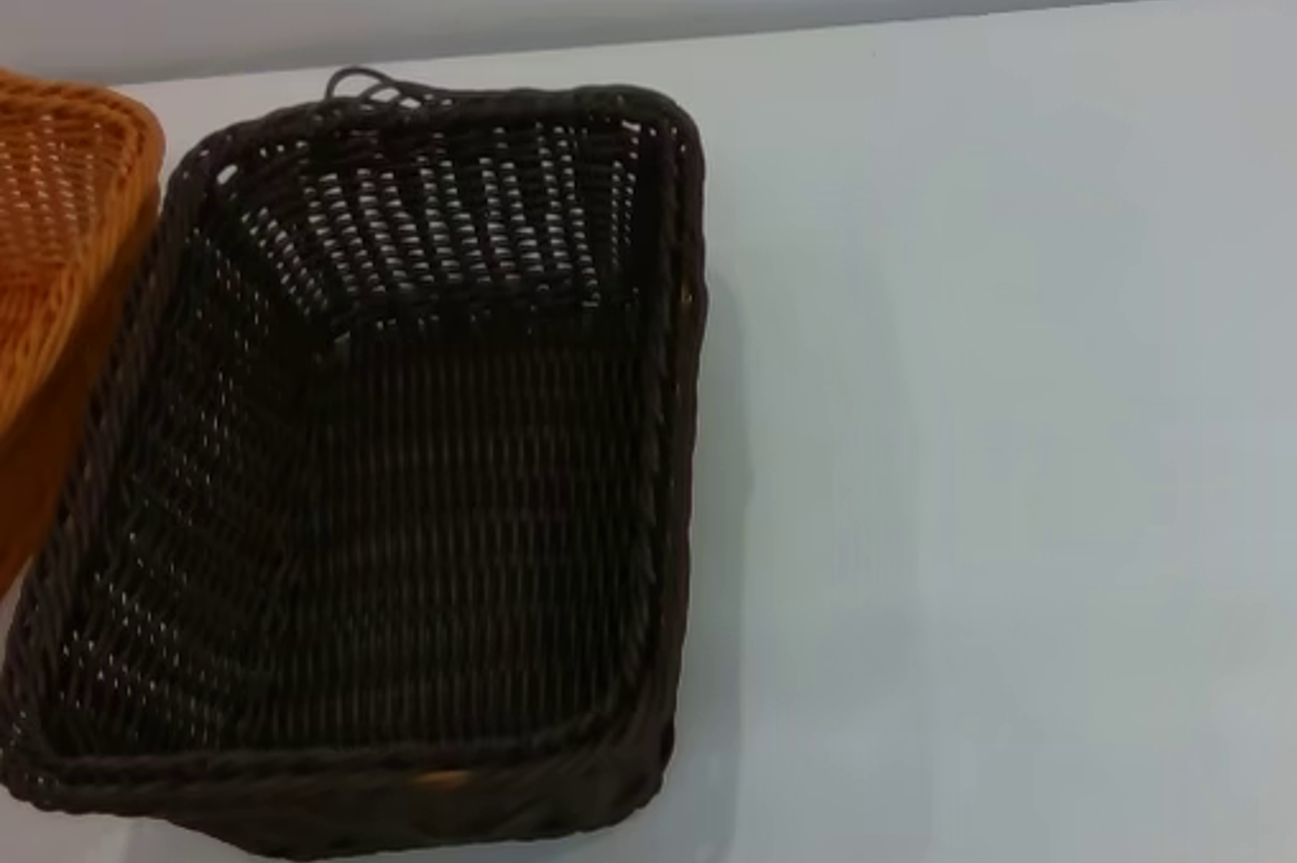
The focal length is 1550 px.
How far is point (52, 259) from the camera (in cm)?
66.1
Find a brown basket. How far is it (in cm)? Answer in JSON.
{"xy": [353, 598], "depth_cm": 53.6}
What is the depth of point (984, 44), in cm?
68.6
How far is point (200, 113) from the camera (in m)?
0.73
